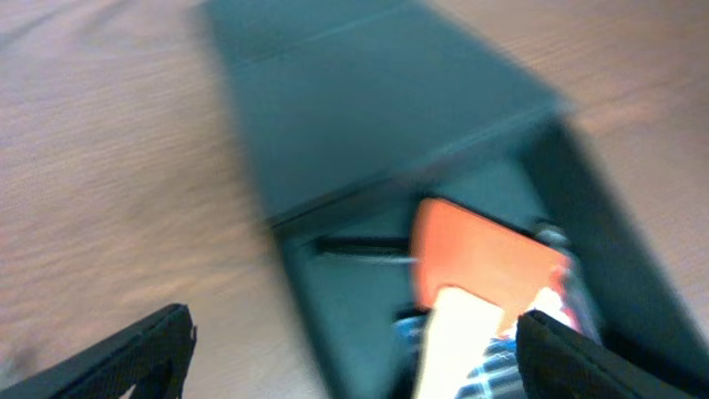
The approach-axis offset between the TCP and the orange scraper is 12.3 cm.
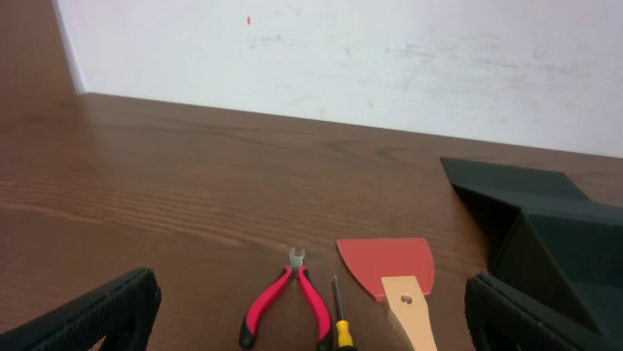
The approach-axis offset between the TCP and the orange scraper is 16.5 cm.
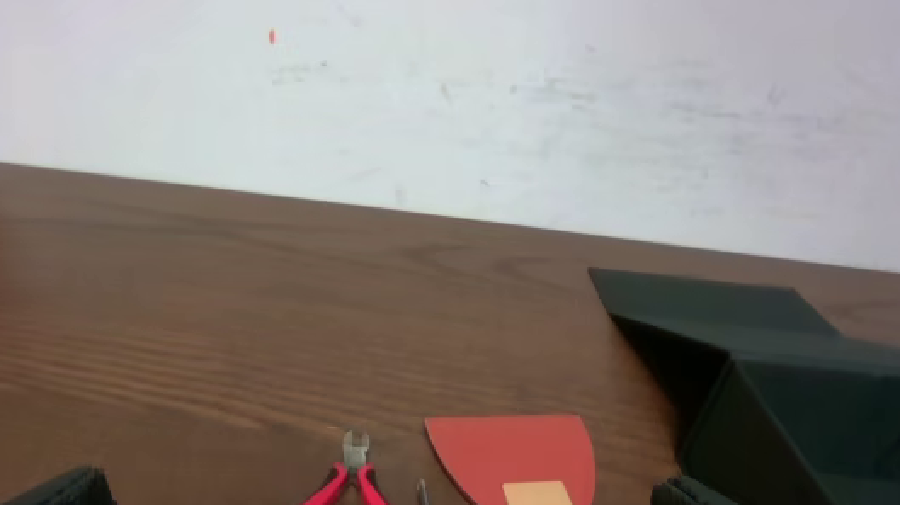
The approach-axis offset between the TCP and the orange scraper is 16.9 cm.
